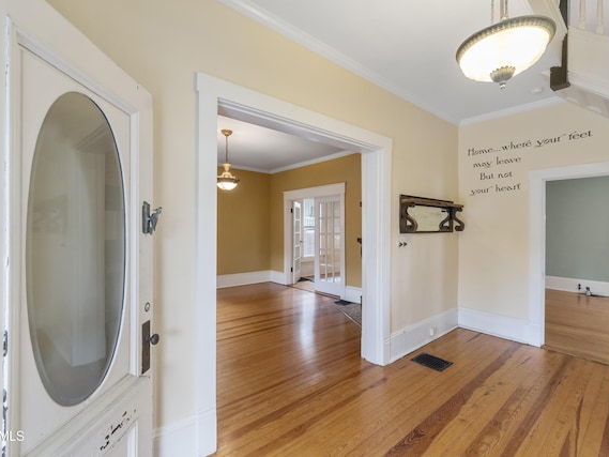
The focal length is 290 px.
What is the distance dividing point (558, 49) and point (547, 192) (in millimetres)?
5556

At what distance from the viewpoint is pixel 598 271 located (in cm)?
552

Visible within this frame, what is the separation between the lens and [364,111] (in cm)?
266

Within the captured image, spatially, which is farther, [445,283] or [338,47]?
[445,283]

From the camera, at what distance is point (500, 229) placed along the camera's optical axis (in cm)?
353

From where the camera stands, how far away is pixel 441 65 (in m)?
2.54

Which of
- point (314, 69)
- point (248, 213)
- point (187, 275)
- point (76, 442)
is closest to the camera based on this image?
point (76, 442)

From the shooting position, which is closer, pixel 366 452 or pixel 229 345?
pixel 366 452

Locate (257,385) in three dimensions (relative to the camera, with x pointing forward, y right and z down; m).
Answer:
(2.51, -0.41, 1.38)

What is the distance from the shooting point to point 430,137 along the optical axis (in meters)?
3.43

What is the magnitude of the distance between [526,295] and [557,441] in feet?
6.27

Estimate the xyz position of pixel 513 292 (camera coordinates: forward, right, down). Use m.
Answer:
(3.44, 2.55, 0.78)

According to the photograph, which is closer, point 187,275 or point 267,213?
point 187,275

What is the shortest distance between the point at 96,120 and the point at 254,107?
104 centimetres

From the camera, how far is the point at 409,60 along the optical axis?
2.47m

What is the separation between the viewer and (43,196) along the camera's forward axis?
0.85 m

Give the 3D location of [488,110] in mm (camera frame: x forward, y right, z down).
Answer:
(3473, 2271, -1450)

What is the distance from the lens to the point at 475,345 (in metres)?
3.30

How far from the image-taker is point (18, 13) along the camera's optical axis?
689 millimetres

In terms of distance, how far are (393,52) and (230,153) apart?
12.8 feet

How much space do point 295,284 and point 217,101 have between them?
5.47 m

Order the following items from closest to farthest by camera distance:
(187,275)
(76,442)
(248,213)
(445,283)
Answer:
1. (76,442)
2. (187,275)
3. (445,283)
4. (248,213)

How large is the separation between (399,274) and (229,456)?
2143 millimetres
